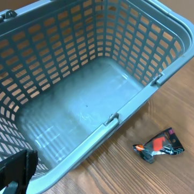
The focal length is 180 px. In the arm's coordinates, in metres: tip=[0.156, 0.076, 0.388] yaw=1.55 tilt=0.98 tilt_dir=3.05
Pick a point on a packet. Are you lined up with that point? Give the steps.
Packet: pixel (159, 145)
Going straight down, the gripper lands at: (103, 188)
Gap right in the image ~ 0.149 m
Gap up in the image ~ 0.106 m
Image right, in the arm's axes = (cos(yaw), sin(yaw)) = (cos(1.55), sin(1.55)) = (0.021, 1.000)
Image up, in the arm's axes = (-sin(yaw), cos(yaw)) = (-1.000, 0.021)
Move = gap right * image right + gap up * image up = 0.149 * (0.021, 1.000) + 0.106 * (-1.000, 0.021) = (-0.103, 0.151) m
Goal = tip + move = (0.156, 0.076) + (-0.103, 0.151) = (0.053, 0.227) m
Length of the move = sqrt((-0.103)**2 + 0.151**2) = 0.183 m
Lined up (within 0.02 m)? 0.183 >= 0.02, so no
